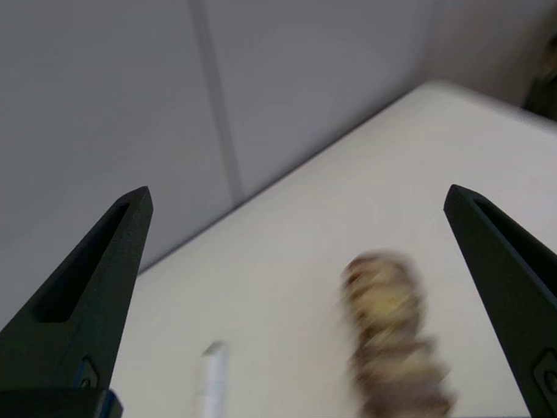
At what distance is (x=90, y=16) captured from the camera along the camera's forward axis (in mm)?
261

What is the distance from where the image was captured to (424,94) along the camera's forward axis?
1.982 feet

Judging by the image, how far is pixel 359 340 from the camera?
347 mm

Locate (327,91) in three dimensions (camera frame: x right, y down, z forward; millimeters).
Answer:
(59, -140, 474)

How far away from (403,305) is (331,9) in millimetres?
302

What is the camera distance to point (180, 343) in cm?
36.2

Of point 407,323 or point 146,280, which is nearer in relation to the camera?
point 407,323

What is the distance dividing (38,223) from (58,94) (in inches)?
4.23

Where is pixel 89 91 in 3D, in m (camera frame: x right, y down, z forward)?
(-0.138, -0.086, 0.286)

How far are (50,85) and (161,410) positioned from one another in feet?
0.867

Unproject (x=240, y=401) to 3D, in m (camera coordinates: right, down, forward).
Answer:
(-0.031, 0.159, 0.321)

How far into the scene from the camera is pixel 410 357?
280mm

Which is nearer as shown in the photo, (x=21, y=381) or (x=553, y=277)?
(x=21, y=381)

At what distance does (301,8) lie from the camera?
0.379 m

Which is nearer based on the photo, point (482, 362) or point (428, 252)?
point (482, 362)

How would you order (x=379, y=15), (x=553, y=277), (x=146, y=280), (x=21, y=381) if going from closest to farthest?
(x=21, y=381) → (x=553, y=277) → (x=146, y=280) → (x=379, y=15)

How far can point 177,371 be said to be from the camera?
344 millimetres

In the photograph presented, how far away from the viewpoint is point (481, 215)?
0.102 m

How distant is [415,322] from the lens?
0.316m

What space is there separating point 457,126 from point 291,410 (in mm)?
430

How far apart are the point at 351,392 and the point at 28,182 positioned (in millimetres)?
300

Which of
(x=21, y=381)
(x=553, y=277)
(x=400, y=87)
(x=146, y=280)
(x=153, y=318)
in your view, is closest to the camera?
(x=21, y=381)

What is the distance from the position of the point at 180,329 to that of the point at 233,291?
0.063 m
